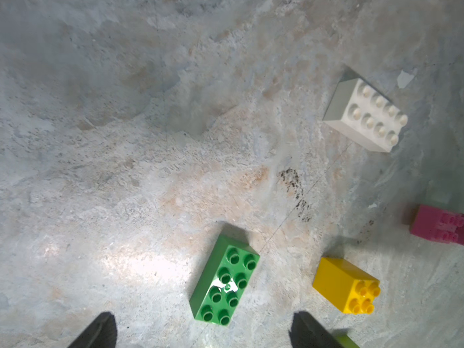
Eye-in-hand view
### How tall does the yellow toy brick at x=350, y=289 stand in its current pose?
About 0.040 metres.

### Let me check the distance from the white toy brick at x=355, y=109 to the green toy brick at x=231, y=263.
About 0.145 metres.

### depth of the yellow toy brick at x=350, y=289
About 0.195 metres.

